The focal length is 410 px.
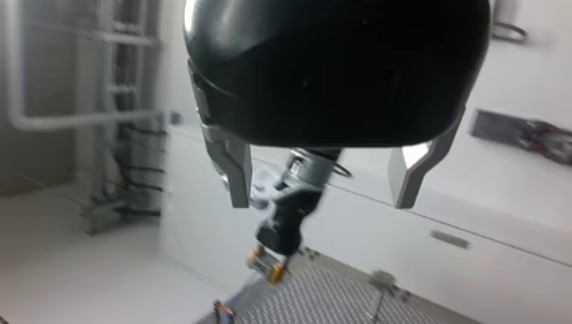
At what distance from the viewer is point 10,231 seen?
2168 mm

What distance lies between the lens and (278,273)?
63.8 centimetres

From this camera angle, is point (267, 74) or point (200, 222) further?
point (200, 222)

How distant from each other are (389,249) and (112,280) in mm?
1290

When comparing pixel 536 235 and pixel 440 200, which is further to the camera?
pixel 440 200

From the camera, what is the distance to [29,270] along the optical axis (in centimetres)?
188.7

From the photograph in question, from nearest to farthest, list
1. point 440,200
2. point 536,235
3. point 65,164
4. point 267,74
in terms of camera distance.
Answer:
point 267,74 → point 536,235 → point 440,200 → point 65,164

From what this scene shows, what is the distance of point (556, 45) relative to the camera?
1.225 m

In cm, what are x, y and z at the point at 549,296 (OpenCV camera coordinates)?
(77.8, 37.5, 122.9)

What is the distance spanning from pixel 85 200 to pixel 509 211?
7.269ft

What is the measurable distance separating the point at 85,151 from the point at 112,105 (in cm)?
75.9

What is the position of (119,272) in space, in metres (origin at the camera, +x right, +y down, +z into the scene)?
(-0.823, 0.488, 1.991)

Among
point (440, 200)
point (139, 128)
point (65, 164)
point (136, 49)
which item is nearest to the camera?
point (440, 200)

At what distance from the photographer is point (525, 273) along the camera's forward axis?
4.104 ft

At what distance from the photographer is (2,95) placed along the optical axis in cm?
239.4

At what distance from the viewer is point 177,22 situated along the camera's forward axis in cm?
207.4

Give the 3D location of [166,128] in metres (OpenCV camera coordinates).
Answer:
(-0.671, -0.230, 2.240)

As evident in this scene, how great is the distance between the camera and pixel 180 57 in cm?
211.3

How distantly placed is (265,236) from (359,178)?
0.916 metres

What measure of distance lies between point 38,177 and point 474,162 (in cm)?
265.4

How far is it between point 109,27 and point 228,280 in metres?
1.353

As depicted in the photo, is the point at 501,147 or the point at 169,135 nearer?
the point at 501,147

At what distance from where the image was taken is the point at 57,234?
7.288 ft
